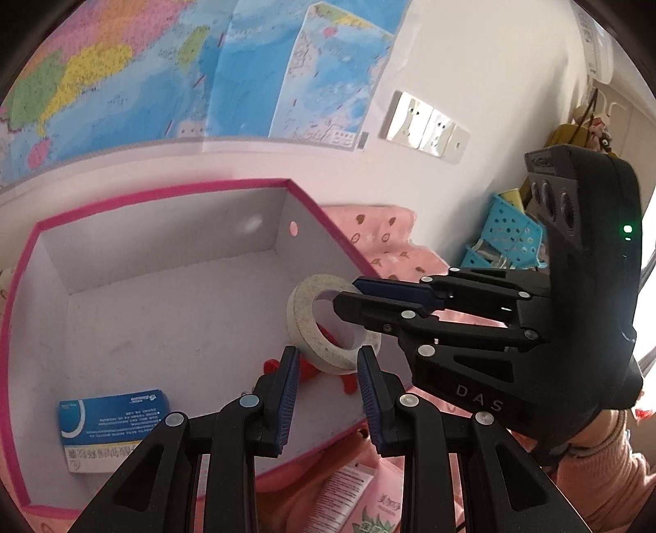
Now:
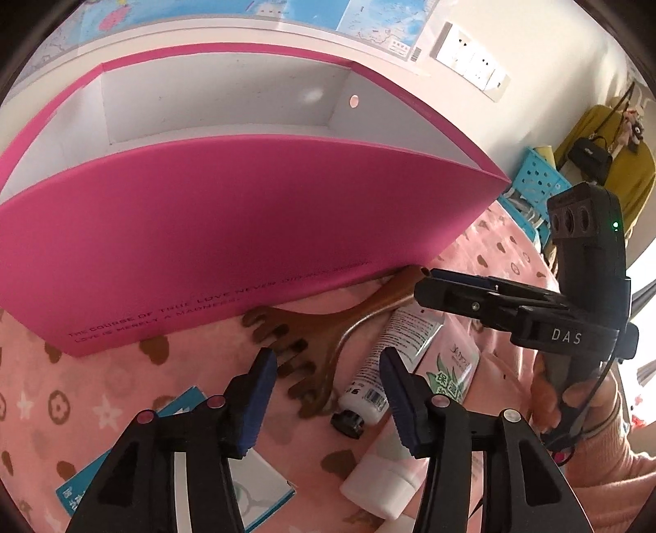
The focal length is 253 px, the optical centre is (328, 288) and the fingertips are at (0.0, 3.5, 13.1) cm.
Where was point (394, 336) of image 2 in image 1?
[330, 498]
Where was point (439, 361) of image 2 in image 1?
[364, 512]
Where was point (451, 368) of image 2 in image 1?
[375, 516]
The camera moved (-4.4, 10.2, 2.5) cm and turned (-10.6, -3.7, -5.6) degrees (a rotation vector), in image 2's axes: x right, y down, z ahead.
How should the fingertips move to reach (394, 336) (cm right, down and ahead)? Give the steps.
Same point in image 1: (330, 498)
Lens distortion: too large to triangulate
Depth by eye ≈ 14.5 cm
Right of the camera ≈ 3.9 cm
Down from the camera ≈ 2.9 cm
Offset = (right, down, depth) − fingertips = (3.9, 2.9, 14.5) − (0.0, 3.5, 13.1) = (3.9, -0.6, 1.4) cm
Between the fingers? no
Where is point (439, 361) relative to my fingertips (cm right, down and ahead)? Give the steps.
Same point in image 1: (364, 512)
Lens distortion: too large to triangulate
Depth by eye ≈ 13.8 cm
Right of the camera ≈ 6.7 cm
Down from the camera ≈ 4.4 cm
Offset = (right, down, depth) − fingertips = (6.7, 4.4, 13.8) − (0.0, 3.5, 13.1) = (6.7, 0.9, 0.7) cm
Between the fingers? no
